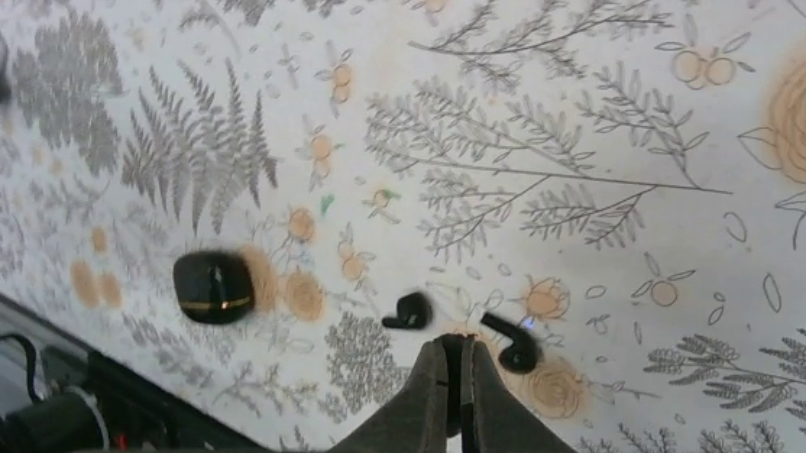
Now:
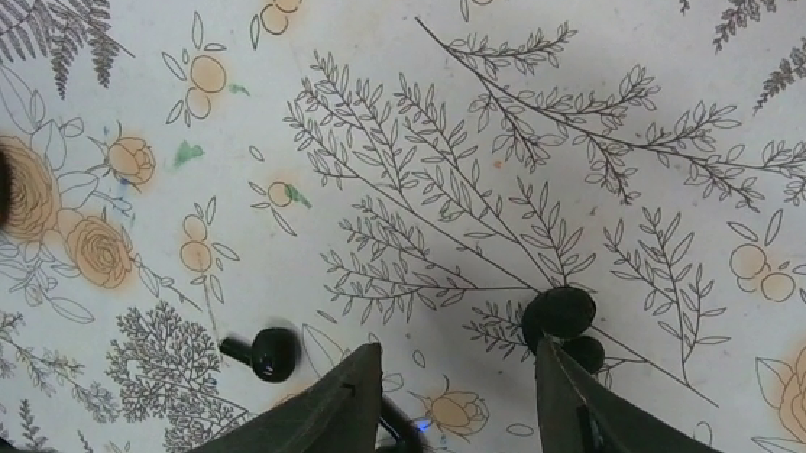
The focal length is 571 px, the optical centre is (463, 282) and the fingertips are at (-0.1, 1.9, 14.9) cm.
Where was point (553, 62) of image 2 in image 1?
[493, 17]
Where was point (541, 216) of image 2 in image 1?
[534, 119]
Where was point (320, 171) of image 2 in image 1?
[396, 170]
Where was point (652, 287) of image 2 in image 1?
[630, 126]
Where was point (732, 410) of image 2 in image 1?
[745, 190]
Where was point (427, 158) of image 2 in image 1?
[450, 124]
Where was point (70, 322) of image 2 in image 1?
[302, 354]
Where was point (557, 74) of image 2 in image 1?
[499, 22]
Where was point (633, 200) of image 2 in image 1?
[584, 72]
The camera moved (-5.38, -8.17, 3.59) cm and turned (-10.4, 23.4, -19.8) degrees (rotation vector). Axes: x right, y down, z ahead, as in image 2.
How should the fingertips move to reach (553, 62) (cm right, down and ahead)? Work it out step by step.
Match in image 1: (493, 17)
Lens distortion: small
With the camera's turn undone = (493, 17) rotated by (10.4, -23.4, 19.8) degrees = (370, -145)
Shift in y = -145 − 62 = -207 px
Pixels from centre = -145 − 282 = -427 px
Depth = (focal length × move down − pixels from centre × move ahead) ÷ shift = (571 × (-8.17) − (-427) × 3.59) ÷ (-207) = (-4665.07 − (-1532.93)) ÷ (-207) = -3132.14 ÷ (-207) = 15.1 cm
Right of the camera = (x − centre x) × depth ÷ focal length = (553 − 463) × 15.1 ÷ 571 = 2.4 cm
Down from the camera = (y − centre y) × depth ÷ focal length = (62 − 282) × 15.1 ÷ 571 = -5.8 cm
Offset = (right, down, depth) − fingertips = (2.4, -5.8, 15.1) − (-0.1, 1.9, 14.9) = (2.5, -7.7, 0.2) cm
Is that point where the fingertips would close? no
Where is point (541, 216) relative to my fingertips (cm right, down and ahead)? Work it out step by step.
Match in image 1: (534, 119)
Lens distortion: small
With the camera's turn undone = (534, 119) rotated by (10.4, -23.4, 19.8) degrees = (373, -7)
Shift in y = -7 − 216 = -223 px
Pixels from centre = -7 − 282 = -289 px
Depth = (focal length × move down − pixels from centre × move ahead) ÷ shift = (571 × (-8.17) − (-289) × 3.59) ÷ (-223) = (-4665.07 − (-1037.51)) ÷ (-223) = -3627.56 ÷ (-223) = 16.3 cm
Right of the camera = (x − centre x) × depth ÷ focal length = (541 − 463) × 16.3 ÷ 571 = 2.2 cm
Down from the camera = (y − centre y) × depth ÷ focal length = (216 − 282) × 16.3 ÷ 571 = -1.9 cm
Offset = (right, down, depth) − fingertips = (2.2, -1.9, 16.3) − (-0.1, 1.9, 14.9) = (2.3, -3.8, 1.4) cm
Is that point where the fingertips would close? no
